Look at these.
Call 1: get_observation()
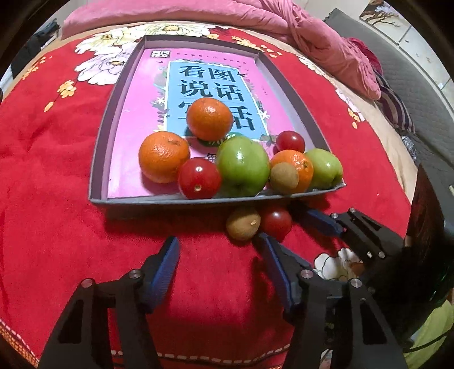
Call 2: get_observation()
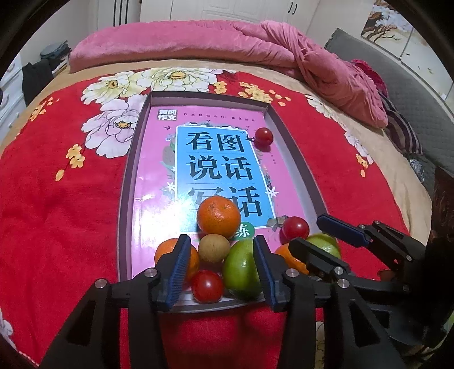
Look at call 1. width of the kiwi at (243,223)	24 mm
